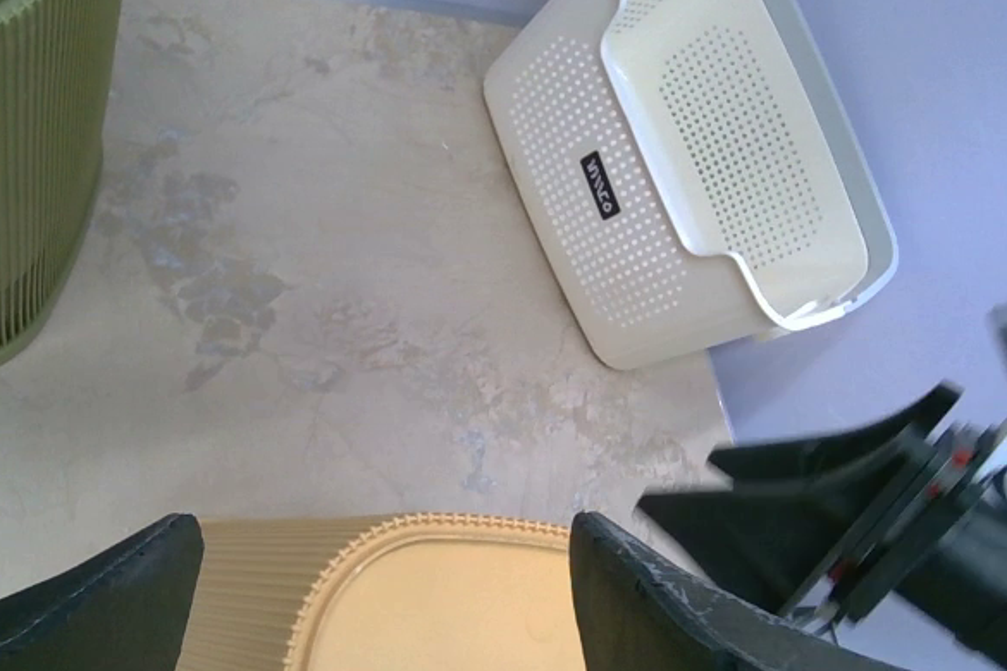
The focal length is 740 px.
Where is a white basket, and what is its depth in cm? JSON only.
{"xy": [685, 162], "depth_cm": 84.3}
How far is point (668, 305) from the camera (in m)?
0.65
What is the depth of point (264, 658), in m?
0.23
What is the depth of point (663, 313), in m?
0.66
